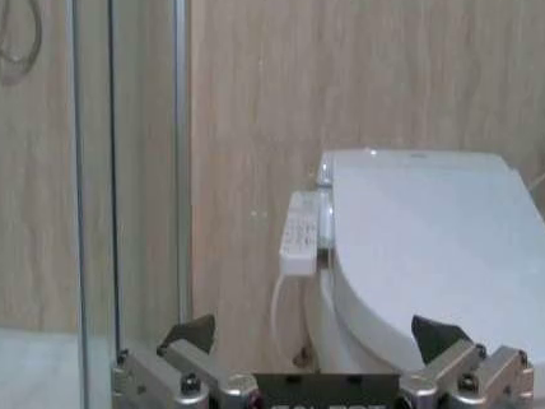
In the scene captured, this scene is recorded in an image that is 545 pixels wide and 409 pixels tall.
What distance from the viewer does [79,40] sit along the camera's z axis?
72.6 centimetres

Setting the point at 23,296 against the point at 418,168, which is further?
the point at 23,296

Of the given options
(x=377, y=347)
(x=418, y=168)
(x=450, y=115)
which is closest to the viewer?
(x=377, y=347)

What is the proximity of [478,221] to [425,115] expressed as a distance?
1.619 feet

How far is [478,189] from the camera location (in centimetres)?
80.0

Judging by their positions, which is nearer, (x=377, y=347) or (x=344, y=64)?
(x=377, y=347)

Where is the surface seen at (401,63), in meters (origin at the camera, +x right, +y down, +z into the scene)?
(0.369, -0.302, 1.149)

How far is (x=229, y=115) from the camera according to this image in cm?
120.7

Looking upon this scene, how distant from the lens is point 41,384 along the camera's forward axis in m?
1.167

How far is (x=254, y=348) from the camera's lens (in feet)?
4.180

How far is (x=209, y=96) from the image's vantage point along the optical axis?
1.207 m

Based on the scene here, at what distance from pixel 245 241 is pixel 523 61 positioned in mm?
884

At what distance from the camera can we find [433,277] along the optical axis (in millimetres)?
615

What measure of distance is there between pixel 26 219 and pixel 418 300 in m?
1.185

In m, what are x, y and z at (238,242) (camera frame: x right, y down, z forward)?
(-0.096, 0.083, 1.243)

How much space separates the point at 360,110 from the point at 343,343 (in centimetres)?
64.7

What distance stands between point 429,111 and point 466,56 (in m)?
0.152

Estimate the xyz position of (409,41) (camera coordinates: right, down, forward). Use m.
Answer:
(0.389, -0.347, 1.142)

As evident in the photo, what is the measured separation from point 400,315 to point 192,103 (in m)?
0.840

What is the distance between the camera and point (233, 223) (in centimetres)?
123.8

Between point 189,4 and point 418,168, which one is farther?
point 189,4

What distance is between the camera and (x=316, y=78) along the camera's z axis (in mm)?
1174

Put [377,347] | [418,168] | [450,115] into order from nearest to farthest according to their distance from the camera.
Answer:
[377,347]
[418,168]
[450,115]
